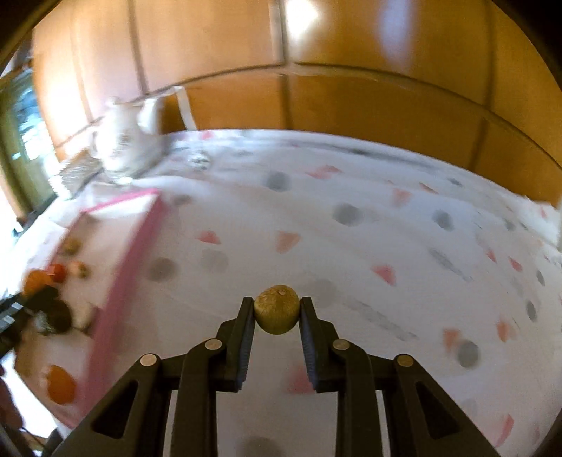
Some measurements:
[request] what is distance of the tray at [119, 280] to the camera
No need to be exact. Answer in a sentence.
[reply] It's 6 inches away.
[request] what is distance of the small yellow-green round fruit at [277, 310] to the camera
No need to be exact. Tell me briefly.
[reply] Estimated at 4 inches.
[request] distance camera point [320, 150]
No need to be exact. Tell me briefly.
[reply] Maybe 13 inches.
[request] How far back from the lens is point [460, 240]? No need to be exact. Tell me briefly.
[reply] Looks like 8 inches.
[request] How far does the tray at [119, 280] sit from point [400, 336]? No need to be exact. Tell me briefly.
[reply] Looks like 10 inches.
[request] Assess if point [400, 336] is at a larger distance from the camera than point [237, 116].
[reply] no
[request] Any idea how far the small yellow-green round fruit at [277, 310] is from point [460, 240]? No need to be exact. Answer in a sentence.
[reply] It's about 10 inches.
